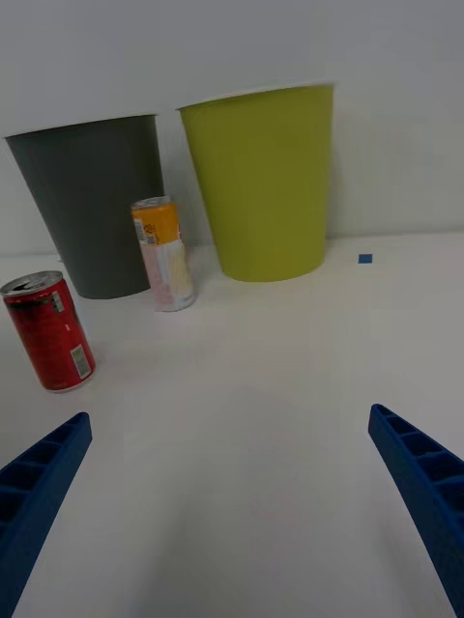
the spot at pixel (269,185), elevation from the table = 12.7 cm.
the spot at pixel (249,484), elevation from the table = 0.0 cm.
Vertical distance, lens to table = 20.7 cm.
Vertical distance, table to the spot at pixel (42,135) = 22.0 cm.
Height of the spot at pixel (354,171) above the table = 10.4 cm.
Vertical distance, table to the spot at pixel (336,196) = 6.8 cm.
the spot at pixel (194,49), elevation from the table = 30.3 cm.
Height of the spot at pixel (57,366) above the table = 3.2 cm.
